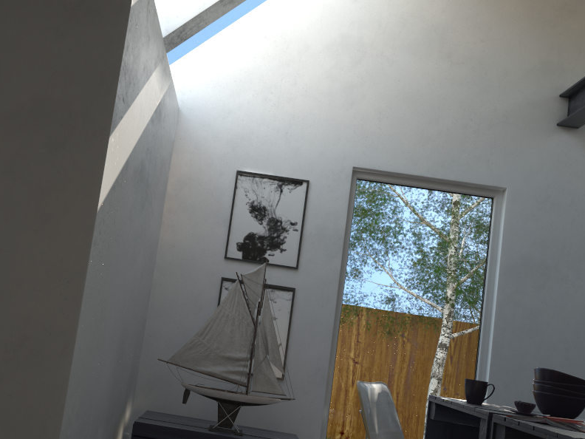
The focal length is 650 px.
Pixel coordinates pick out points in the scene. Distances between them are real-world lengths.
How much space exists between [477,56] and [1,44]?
3150 mm

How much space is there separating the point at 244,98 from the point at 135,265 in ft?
5.01

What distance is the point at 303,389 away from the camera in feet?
13.1

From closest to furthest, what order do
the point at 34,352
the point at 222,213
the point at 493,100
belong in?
the point at 34,352
the point at 222,213
the point at 493,100

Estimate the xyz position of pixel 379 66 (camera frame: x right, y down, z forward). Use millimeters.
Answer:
(566, -994, 4429)

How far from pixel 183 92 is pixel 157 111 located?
3.02 feet

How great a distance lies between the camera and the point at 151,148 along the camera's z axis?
333 centimetres

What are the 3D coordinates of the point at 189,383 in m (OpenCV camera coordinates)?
(-0.65, 1.02, 3.95)

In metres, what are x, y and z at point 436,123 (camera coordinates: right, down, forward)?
(0.93, -0.62, 4.40)

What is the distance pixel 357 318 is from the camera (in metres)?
4.21

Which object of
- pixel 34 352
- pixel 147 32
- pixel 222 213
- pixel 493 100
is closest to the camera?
pixel 34 352

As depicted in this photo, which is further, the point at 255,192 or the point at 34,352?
the point at 255,192

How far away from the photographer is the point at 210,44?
171 inches

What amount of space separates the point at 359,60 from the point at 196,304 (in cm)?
193

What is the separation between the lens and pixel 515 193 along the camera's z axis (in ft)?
14.3

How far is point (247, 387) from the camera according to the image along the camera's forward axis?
3.53 m

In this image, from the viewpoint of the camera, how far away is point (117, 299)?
290 cm

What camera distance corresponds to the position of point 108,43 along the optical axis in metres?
2.42

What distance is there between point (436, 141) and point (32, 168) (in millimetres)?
2808

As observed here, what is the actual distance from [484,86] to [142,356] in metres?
2.83

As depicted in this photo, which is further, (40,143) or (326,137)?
(326,137)

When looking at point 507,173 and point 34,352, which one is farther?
point 507,173

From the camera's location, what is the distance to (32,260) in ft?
7.37
